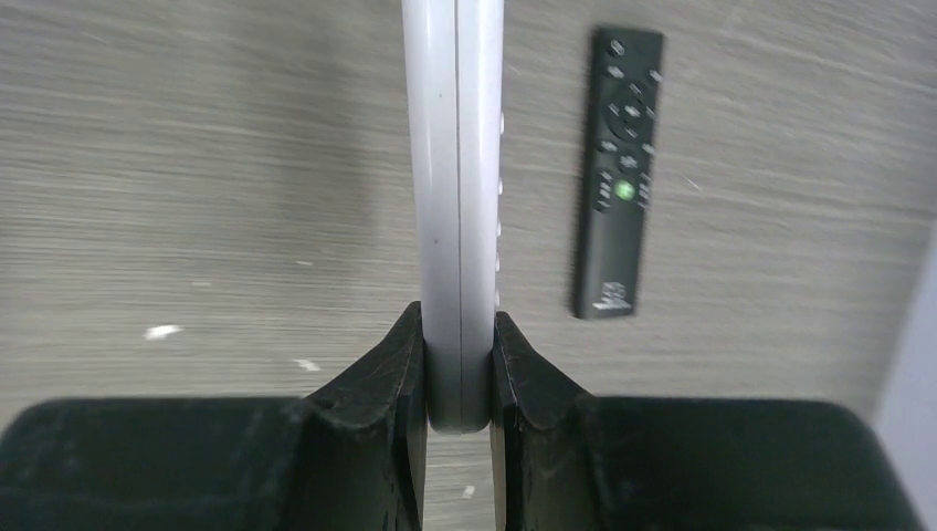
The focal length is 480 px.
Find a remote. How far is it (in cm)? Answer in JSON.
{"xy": [625, 77], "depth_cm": 24.1}
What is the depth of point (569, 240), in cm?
26.5
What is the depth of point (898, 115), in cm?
32.4
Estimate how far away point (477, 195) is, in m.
0.091
